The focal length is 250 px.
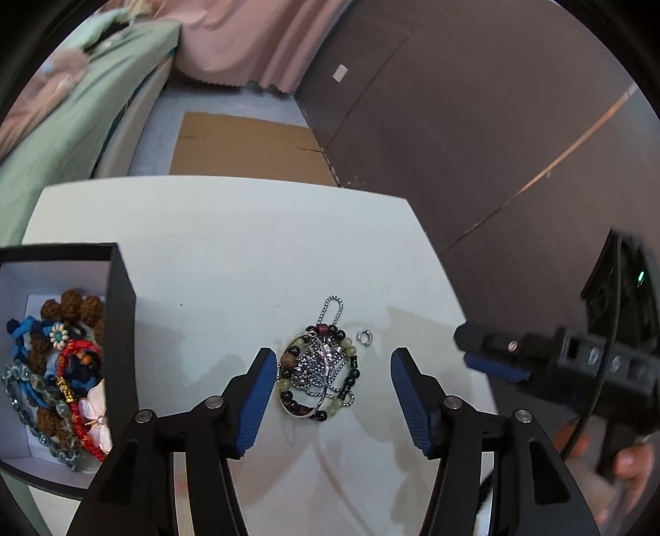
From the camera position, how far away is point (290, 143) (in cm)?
101.7

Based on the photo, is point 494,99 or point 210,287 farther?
point 494,99

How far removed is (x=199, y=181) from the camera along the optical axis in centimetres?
18.8

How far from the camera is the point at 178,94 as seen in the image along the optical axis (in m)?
0.849

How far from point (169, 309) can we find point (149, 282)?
0.080 ft

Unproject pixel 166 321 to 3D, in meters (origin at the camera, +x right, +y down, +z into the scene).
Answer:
(-0.103, 0.022, 0.133)

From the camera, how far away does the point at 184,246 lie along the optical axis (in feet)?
0.523

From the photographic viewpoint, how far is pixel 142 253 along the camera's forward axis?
140mm

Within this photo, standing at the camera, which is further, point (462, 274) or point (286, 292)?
point (462, 274)

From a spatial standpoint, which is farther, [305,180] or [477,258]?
[305,180]

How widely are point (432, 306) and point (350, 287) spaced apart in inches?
3.89

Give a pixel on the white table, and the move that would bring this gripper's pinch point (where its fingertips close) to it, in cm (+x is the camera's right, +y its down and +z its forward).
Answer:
[231, 231], offset (-7.8, -7.8, 5.3)

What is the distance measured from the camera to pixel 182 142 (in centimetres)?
73.9

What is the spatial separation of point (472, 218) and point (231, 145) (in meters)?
0.901

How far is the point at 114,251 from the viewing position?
8.2cm

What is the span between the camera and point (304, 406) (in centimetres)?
14.9

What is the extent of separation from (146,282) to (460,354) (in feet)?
0.950

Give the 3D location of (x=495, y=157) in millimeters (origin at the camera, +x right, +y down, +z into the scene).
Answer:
(404, -320, 473)
